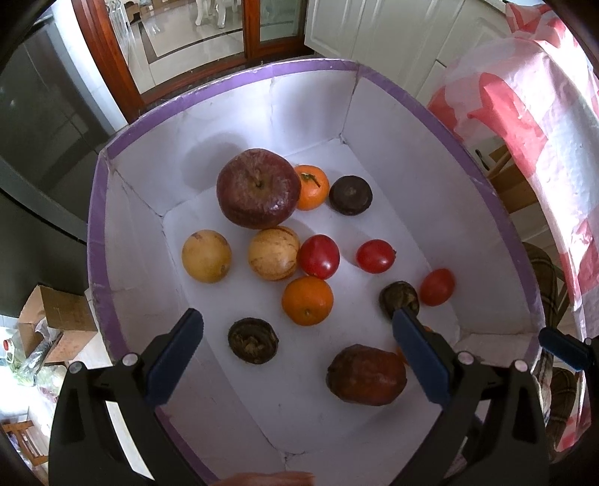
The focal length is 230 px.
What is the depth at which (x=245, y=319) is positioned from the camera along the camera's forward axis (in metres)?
0.180

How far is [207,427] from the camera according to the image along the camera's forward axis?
106mm

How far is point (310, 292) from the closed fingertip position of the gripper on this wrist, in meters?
0.041

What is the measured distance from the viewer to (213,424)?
11.4 centimetres

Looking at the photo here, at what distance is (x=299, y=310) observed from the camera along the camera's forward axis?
0.554 ft

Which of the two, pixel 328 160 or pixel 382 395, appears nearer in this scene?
pixel 382 395

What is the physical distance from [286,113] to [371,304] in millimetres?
199

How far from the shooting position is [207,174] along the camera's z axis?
0.210 metres

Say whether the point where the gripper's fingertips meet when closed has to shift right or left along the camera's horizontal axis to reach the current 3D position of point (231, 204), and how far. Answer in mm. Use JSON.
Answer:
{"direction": "left", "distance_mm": 45}

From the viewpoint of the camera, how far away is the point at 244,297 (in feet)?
0.647

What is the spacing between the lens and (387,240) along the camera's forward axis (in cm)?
22.2

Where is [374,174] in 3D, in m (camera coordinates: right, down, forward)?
(0.084, -0.080, 0.237)

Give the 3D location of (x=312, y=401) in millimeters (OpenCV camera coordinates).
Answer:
(12, 139, 173)

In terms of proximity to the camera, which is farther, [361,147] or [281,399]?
[361,147]

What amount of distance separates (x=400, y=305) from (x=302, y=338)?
0.091m

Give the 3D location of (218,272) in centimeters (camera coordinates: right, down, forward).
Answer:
(-6.4, 2.1, 17.6)

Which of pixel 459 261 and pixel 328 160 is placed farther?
pixel 328 160

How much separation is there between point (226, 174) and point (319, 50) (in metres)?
1.268

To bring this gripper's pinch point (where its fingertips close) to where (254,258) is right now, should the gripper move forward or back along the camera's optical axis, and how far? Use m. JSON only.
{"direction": "forward", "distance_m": 0.044}

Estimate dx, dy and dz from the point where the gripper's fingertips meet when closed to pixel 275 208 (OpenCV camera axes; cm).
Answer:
(-1.6, -6.1, 2.5)

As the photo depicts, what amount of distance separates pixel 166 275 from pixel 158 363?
0.433 ft

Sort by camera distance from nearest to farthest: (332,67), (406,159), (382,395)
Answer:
1. (382,395)
2. (332,67)
3. (406,159)

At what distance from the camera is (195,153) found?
18.1 cm

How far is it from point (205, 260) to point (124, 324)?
8.3cm

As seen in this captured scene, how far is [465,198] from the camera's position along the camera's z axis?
14.7cm

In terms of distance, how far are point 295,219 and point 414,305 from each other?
139 millimetres

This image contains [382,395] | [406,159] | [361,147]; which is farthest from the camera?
[361,147]
